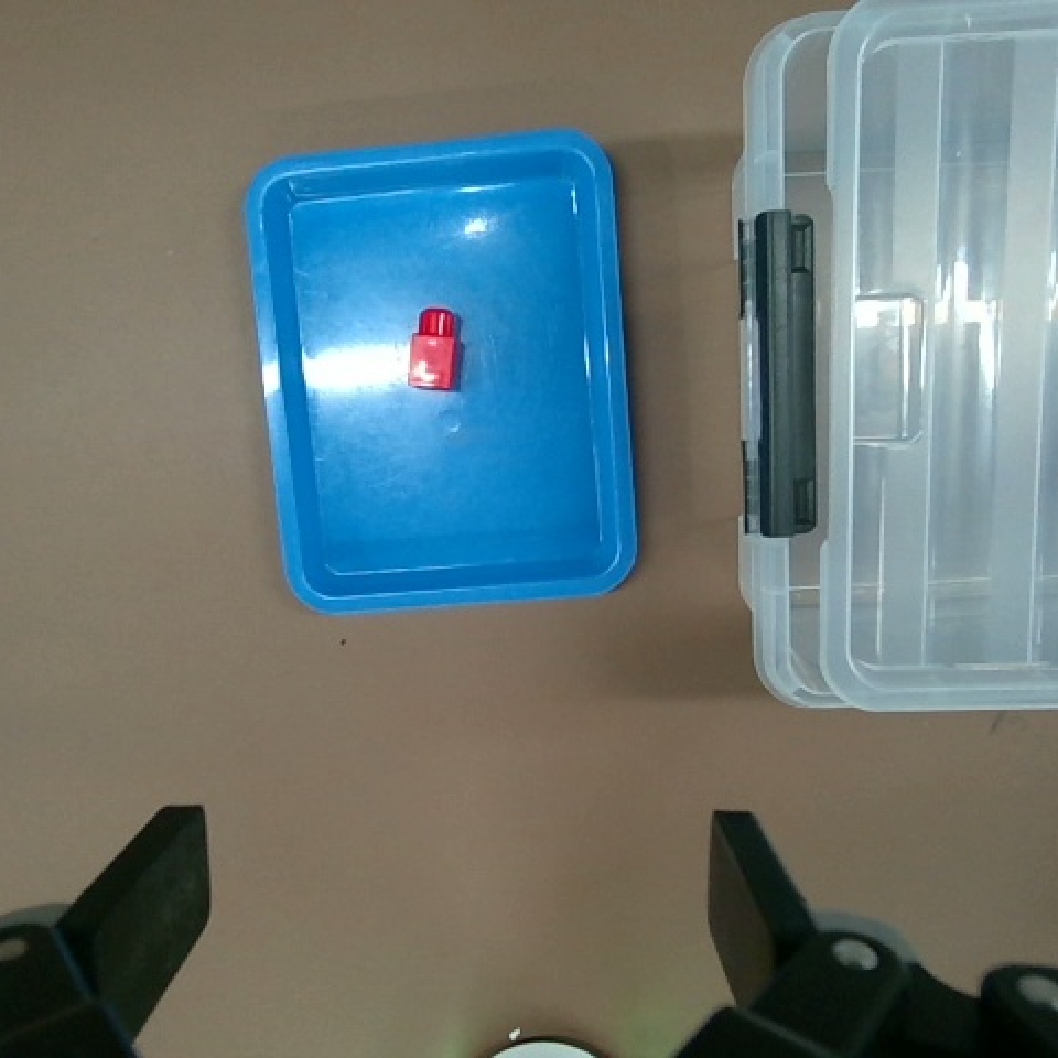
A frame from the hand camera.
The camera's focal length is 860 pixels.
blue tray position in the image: (549,552)
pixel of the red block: (435,349)
